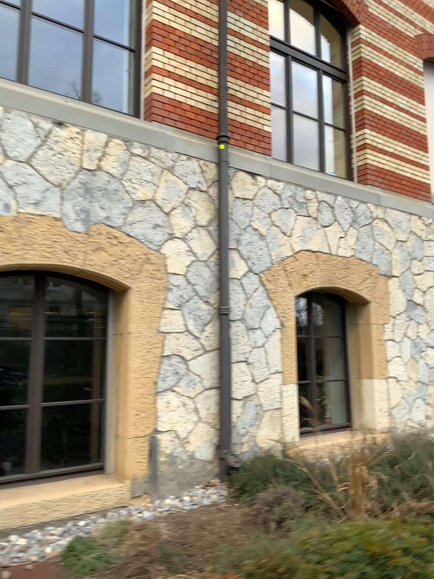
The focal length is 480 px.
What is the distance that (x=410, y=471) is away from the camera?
12.1ft

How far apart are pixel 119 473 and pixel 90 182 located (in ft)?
8.21

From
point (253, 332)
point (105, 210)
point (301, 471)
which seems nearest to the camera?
point (301, 471)

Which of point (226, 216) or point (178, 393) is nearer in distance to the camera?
point (178, 393)

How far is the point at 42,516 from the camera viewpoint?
3.61 m

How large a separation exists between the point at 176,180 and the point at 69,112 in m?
1.12

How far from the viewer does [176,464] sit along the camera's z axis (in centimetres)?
431

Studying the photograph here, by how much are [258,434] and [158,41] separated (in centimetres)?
407

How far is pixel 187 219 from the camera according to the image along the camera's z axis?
466cm

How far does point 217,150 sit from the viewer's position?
16.0ft

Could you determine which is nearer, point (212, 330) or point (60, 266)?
point (60, 266)

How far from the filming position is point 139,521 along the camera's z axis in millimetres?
3653

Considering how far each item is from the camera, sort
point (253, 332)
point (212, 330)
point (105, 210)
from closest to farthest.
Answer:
point (105, 210) < point (212, 330) < point (253, 332)

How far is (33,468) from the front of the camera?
396cm

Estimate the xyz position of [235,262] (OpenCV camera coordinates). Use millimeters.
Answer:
(186, -277, 4903)

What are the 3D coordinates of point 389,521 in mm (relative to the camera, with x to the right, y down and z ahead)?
(554, 742, 1559)

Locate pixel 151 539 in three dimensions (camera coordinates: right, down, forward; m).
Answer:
(-0.45, 1.71, 3.33)

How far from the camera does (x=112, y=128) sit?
14.1ft

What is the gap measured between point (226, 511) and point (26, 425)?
1760 millimetres

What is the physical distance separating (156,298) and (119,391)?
34.4 inches

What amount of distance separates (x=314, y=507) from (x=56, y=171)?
3.32 m

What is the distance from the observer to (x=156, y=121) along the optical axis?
4.70 meters

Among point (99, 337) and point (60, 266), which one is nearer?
point (60, 266)
